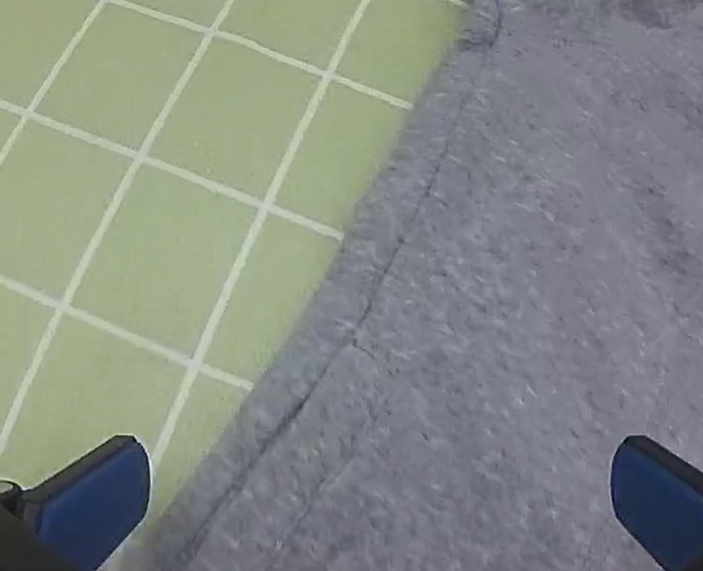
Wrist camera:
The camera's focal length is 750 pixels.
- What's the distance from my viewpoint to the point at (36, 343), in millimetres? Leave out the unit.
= 177
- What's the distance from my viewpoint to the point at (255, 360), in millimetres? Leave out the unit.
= 184
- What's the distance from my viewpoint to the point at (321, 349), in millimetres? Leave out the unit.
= 180
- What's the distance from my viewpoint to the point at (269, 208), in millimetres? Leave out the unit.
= 197
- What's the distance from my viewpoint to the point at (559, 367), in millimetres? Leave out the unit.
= 185
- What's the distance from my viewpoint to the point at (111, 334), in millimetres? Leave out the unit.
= 181
